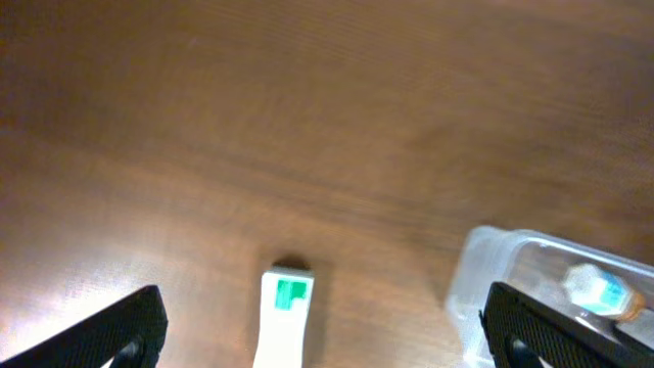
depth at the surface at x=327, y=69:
363 mm
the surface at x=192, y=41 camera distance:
366 mm
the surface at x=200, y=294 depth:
376 mm
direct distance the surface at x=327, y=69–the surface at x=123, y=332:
333 mm
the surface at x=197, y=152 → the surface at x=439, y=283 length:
307 mm
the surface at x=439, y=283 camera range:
368 mm
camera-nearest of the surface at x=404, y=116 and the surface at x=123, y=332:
the surface at x=123, y=332
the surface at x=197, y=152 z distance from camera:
370 mm
